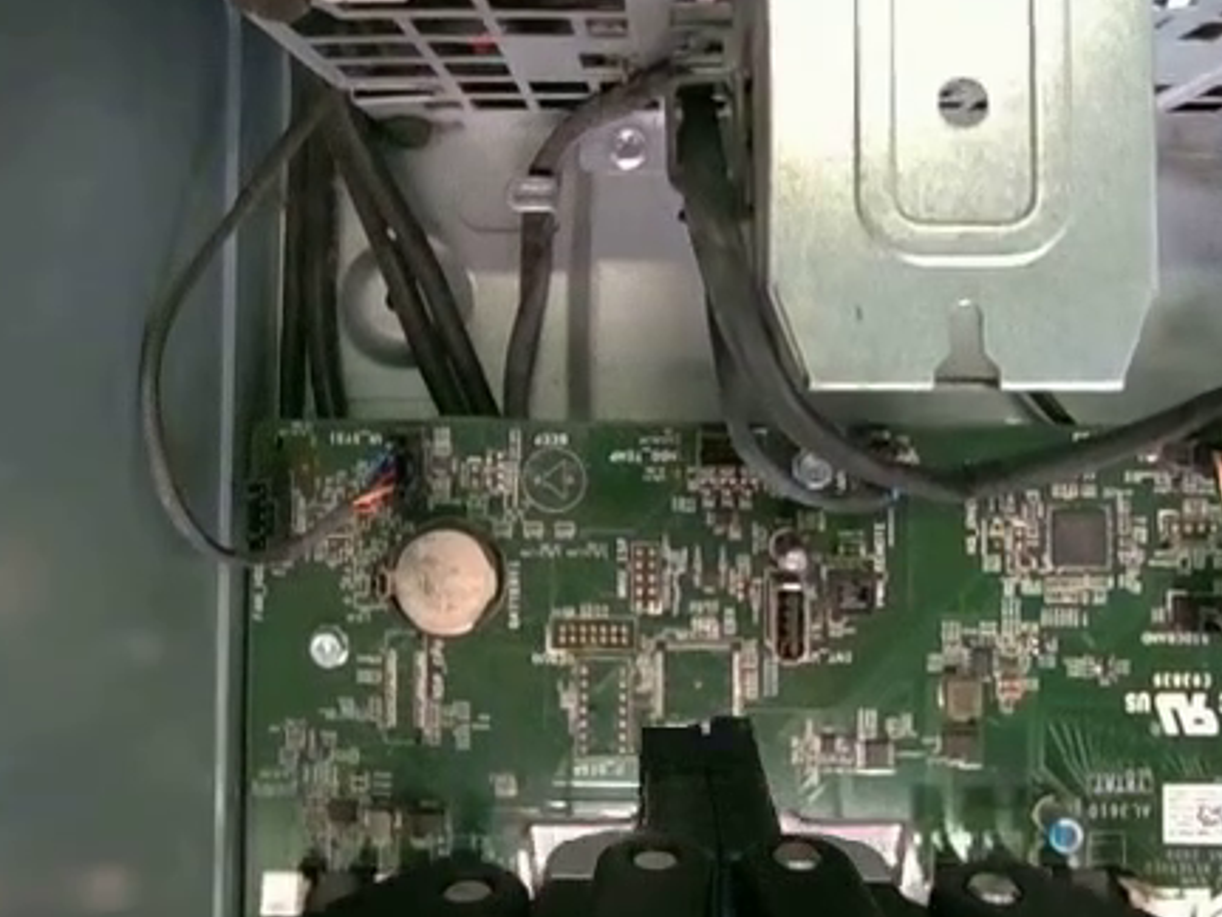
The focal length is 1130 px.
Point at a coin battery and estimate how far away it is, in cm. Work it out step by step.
Position in the image: (448, 578)
Edge pixels: (408, 617), (486, 539)
Size in the image = sqrt((486 - 408)**2 + (617 - 539)**2) = 110 px
Physical size ~ 2.1 cm
Depth = focal length * physical size / size in the image = 1130 * 2.1 / 110 = 21.6 cm
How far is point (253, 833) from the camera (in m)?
0.218
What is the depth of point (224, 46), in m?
0.212
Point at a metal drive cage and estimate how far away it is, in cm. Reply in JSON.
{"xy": [954, 43], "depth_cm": 13.9}
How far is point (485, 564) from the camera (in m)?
0.213
